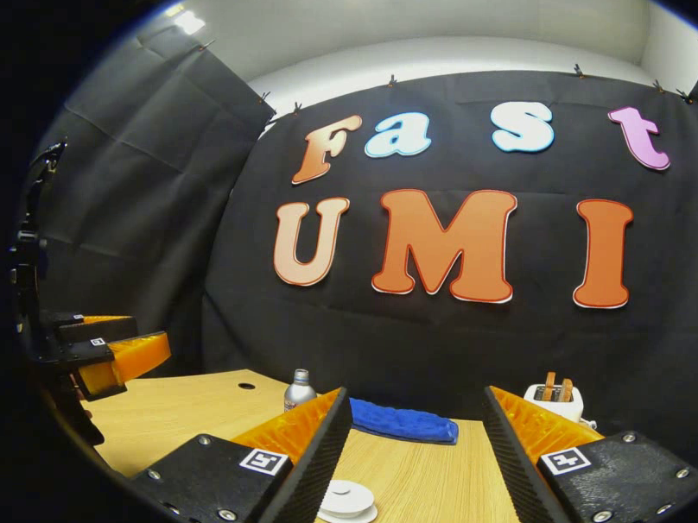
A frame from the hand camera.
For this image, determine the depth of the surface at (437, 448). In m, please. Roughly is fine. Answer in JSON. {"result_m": 0.43}
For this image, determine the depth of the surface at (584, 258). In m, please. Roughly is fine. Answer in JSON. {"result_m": 0.44}
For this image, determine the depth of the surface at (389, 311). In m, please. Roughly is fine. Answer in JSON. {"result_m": 0.68}
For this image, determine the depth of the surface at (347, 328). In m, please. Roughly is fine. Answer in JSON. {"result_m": 0.74}
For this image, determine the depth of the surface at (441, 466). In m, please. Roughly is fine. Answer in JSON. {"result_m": 0.36}
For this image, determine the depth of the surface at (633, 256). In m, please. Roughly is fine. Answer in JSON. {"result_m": 0.37}
